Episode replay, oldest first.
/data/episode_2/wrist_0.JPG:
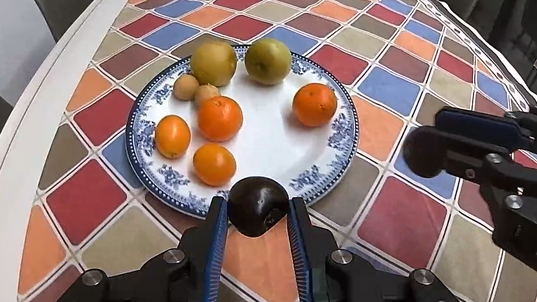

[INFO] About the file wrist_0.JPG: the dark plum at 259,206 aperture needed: 3 cm
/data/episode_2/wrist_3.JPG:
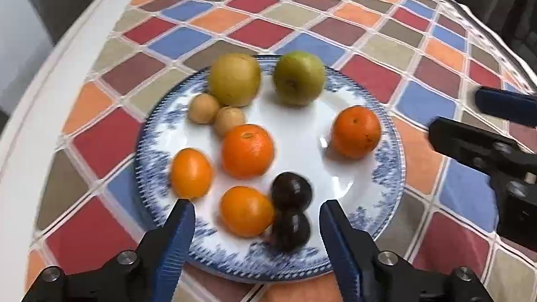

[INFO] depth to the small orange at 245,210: 17 cm
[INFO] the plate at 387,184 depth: 19 cm
